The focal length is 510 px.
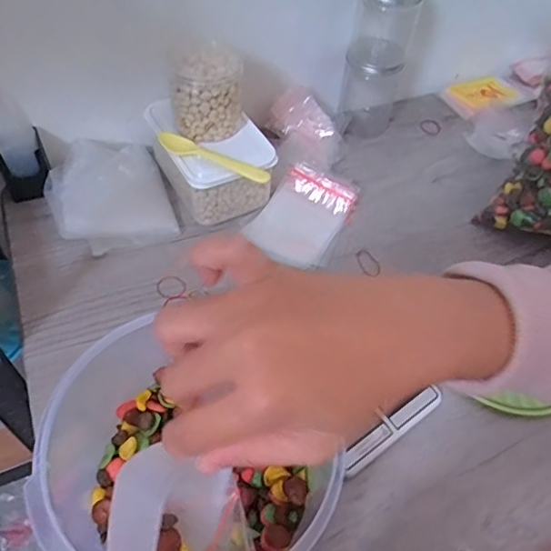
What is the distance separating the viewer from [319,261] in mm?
686

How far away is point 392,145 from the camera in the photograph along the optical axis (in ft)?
2.789

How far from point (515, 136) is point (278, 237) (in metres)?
0.479

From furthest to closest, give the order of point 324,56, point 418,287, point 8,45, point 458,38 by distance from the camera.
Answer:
point 458,38 → point 324,56 → point 8,45 → point 418,287

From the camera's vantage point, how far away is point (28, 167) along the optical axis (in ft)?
2.326

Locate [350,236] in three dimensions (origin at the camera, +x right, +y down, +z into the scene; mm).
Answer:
(108, -55, 733)

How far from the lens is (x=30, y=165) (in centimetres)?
70.8

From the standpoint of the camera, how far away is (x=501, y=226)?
0.732m

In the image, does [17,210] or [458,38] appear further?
[458,38]

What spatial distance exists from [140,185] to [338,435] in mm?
627

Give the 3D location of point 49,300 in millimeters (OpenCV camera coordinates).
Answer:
(-279, 31, 632)

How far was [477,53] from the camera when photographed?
1073mm

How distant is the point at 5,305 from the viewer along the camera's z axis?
0.704m

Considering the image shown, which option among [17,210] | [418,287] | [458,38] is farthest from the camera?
[458,38]

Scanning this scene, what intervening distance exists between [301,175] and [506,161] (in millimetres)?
343

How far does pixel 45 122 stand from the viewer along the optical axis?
722 mm

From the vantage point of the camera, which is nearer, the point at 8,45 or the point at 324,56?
the point at 8,45

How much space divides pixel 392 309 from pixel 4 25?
0.652 metres

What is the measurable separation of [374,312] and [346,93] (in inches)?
29.72

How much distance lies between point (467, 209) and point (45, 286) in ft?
2.001

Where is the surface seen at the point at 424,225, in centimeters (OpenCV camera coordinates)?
(22.0, -7.5, 75.8)

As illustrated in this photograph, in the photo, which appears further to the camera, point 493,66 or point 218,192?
point 493,66

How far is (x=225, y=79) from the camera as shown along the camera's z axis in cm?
63.6
